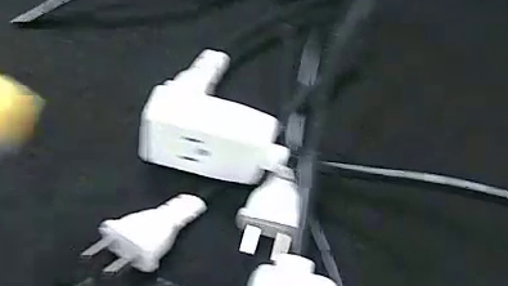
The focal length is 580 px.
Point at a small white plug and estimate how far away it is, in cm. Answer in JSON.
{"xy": [142, 236], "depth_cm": 22.0}
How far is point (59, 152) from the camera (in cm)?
25.1
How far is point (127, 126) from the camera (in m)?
0.259
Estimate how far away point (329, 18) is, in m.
0.297
